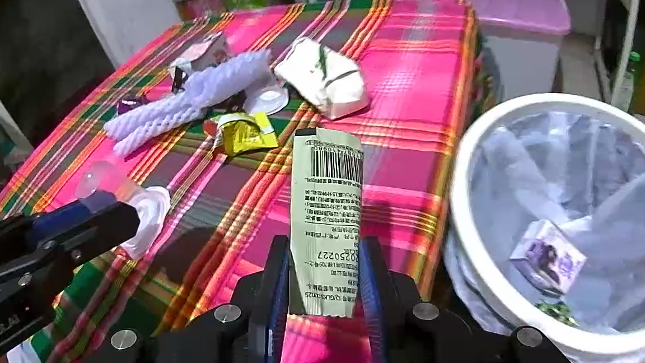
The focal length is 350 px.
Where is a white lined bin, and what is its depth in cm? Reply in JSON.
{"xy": [576, 222], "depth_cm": 31.6}
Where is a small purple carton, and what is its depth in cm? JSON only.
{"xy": [548, 256], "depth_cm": 28.7}
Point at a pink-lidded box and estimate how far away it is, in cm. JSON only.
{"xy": [504, 9], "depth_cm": 77.2}
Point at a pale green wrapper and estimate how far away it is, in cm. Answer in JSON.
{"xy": [327, 211], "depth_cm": 12.8}
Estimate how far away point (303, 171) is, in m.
0.134
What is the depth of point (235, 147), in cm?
27.7
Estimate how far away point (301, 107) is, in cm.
30.8
